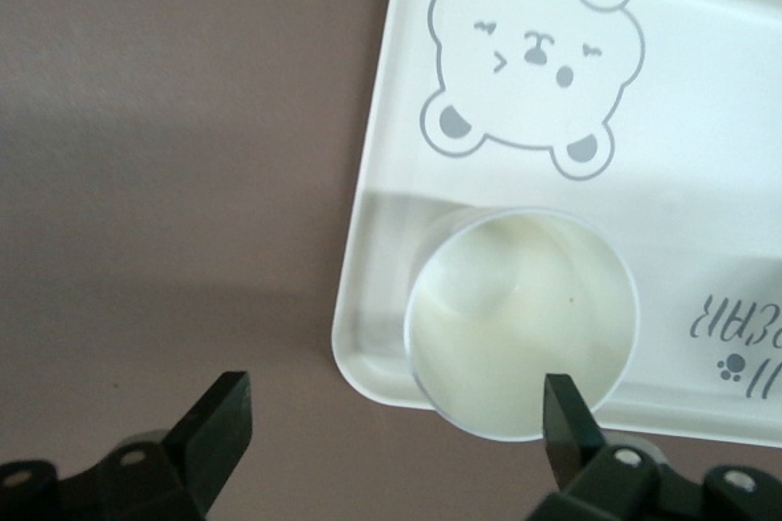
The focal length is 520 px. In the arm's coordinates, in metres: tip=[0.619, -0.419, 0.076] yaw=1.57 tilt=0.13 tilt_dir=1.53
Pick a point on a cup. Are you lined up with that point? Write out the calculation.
Cup: pixel (522, 320)
Going straight down, the gripper lands at: (385, 330)
Error right in the picture ~ 0.062 m
Error up in the picture ~ 0.004 m
Picture right, in the arm's axes = (cos(yaw), sin(yaw)) = (cos(1.57), sin(1.57)) = (0.001, 1.000)
Picture up, in the arm's axes = (-sin(yaw), cos(yaw)) = (-1.000, 0.001)
Move = error right * picture right + error up * picture up = 0.062 * (0.001, 1.000) + 0.004 * (-1.000, 0.001) = (-0.004, 0.062) m
New position = tip + move = (0.619, -0.419) + (-0.004, 0.062) = (0.615, -0.357) m
Distance to move = sqrt((-0.004)**2 + 0.062**2) = 0.062 m
Lined up (within 0.02 m)? 0.062 >= 0.02, so no
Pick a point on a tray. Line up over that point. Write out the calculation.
Tray: pixel (744, 122)
Going straight down, the gripper lands at: (385, 330)
Error right in the picture ~ 0.179 m
Error up in the picture ~ 0.093 m
Picture right, in the arm's axes = (cos(yaw), sin(yaw)) = (cos(1.57), sin(1.57)) = (0.001, 1.000)
Picture up, in the arm's axes = (-sin(yaw), cos(yaw)) = (-1.000, 0.001)
Move = error right * picture right + error up * picture up = 0.179 * (0.001, 1.000) + 0.093 * (-1.000, 0.001) = (-0.093, 0.179) m
New position = tip + move = (0.619, -0.419) + (-0.093, 0.179) = (0.526, -0.240) m
Distance to move = sqrt((-0.093)**2 + 0.179**2) = 0.202 m
Lined up before moving (within 0.02 m)? 0.202 >= 0.02, so no
